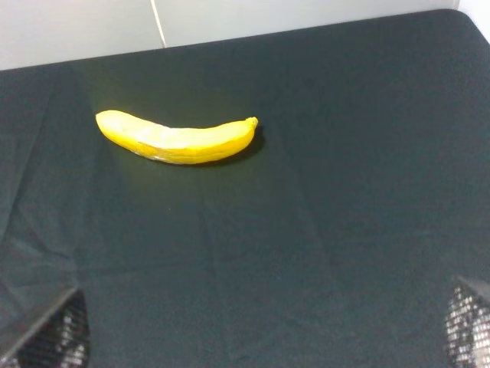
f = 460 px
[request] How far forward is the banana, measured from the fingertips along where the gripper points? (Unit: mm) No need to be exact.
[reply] 375
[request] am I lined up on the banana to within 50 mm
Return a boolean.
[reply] false
